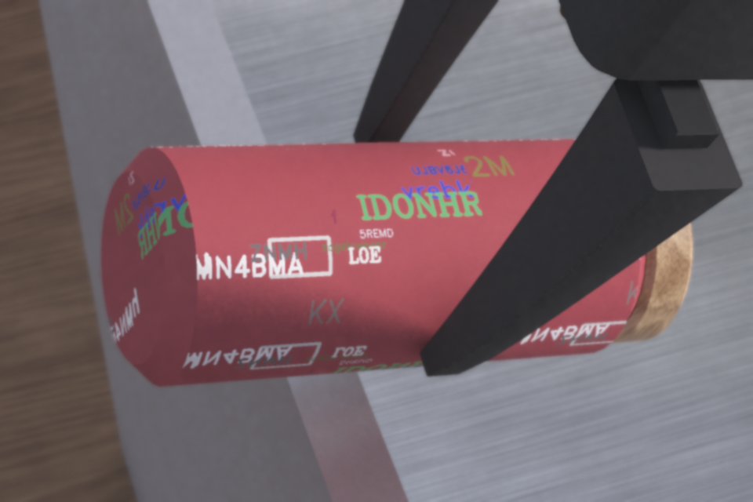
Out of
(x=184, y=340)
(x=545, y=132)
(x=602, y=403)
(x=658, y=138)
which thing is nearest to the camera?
(x=658, y=138)

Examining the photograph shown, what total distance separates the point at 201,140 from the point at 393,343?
0.486 ft

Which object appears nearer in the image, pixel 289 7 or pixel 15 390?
pixel 289 7

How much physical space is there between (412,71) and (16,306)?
4.002ft

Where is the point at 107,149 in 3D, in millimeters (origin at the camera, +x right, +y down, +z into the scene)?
(-135, -51, 974)

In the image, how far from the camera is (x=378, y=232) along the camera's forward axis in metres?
0.486

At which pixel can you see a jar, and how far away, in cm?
(338,257), 48.0 cm

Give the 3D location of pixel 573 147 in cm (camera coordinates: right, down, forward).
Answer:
(4.3, -2.3, 42.6)

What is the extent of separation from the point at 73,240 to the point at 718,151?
1.354 meters

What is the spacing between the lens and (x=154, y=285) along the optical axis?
1.553ft

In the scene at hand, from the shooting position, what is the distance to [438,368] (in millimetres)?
495

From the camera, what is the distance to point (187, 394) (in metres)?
0.890

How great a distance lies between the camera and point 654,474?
70.3 cm

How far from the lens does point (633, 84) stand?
16.08 inches

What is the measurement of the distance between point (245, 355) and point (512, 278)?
7.1 centimetres

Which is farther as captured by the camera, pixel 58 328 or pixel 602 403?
pixel 58 328

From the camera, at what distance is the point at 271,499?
676 millimetres

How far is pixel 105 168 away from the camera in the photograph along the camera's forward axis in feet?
3.327
